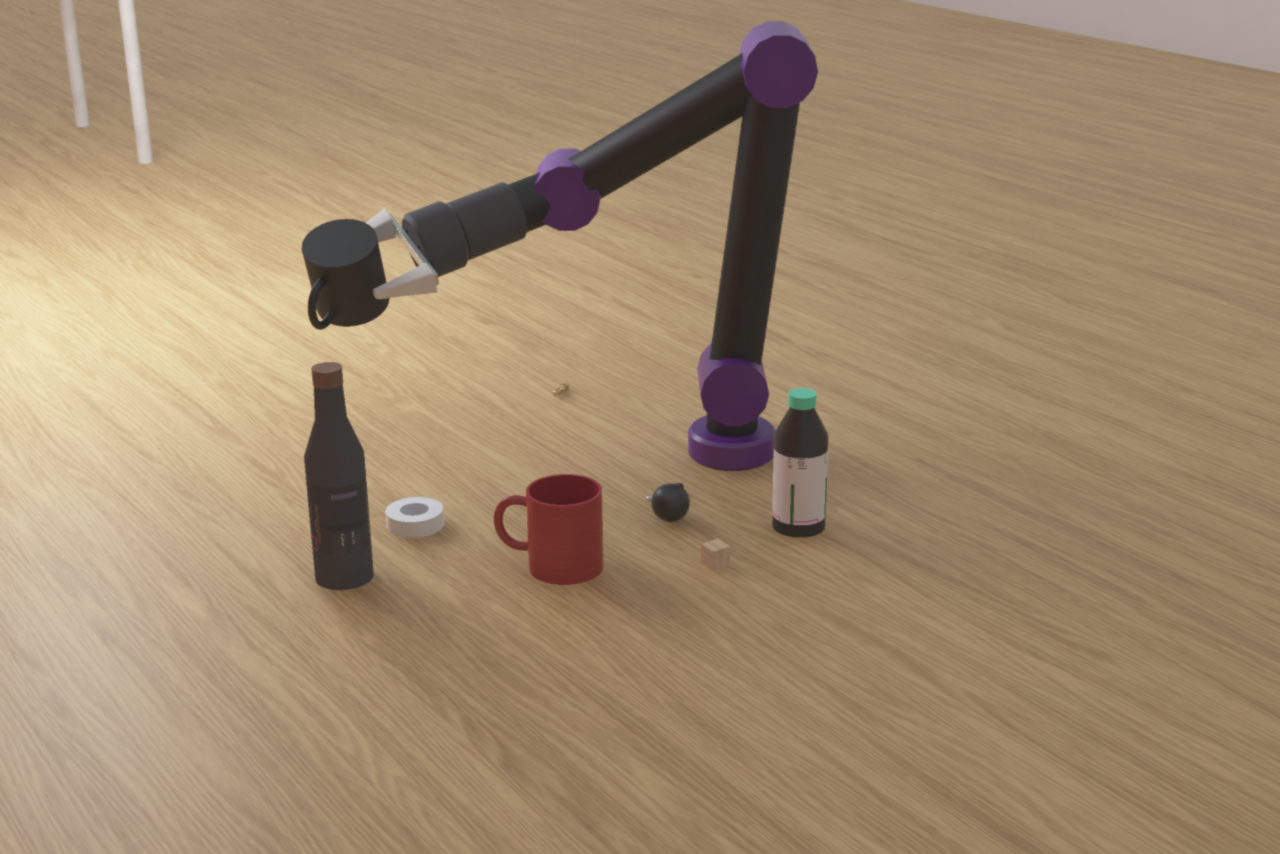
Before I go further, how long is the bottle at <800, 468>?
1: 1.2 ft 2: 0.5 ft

2

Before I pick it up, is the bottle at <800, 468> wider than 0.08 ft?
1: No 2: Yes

2

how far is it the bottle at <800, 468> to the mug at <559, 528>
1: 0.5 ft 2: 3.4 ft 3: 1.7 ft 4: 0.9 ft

4

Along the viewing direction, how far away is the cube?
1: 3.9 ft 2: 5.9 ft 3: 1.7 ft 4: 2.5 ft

2

